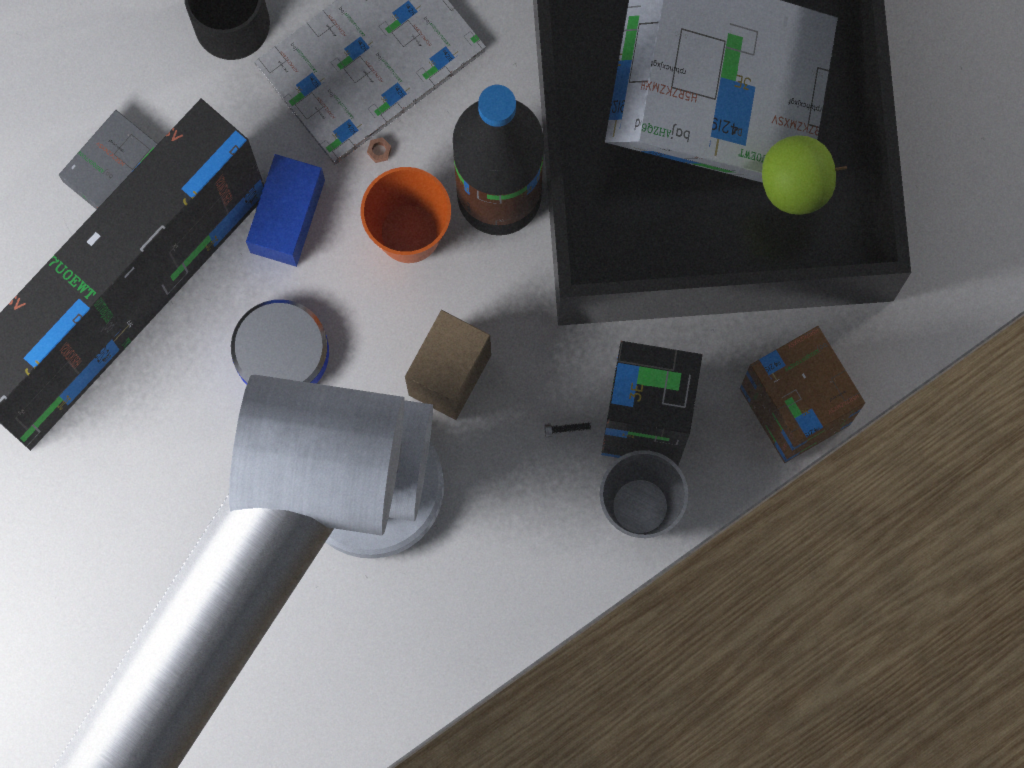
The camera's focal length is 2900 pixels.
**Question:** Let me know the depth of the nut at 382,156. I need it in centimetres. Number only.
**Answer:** 260

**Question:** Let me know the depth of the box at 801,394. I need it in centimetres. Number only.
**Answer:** 245

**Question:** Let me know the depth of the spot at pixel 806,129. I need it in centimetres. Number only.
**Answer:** 255

